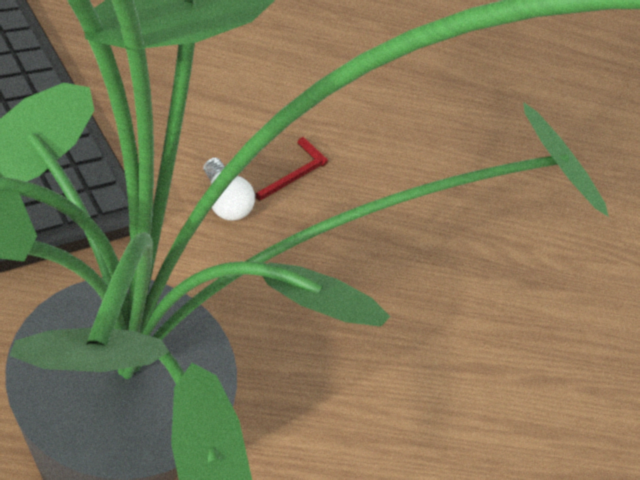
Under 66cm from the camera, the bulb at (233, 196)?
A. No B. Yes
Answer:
B
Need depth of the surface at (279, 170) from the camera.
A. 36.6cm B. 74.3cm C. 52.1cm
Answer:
C
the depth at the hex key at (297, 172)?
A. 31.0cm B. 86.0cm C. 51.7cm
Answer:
C
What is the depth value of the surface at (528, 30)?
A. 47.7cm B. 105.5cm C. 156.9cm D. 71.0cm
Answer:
D
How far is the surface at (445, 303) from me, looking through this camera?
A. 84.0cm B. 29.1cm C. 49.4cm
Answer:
C
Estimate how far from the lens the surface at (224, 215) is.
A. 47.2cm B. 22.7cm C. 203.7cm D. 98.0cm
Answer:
A
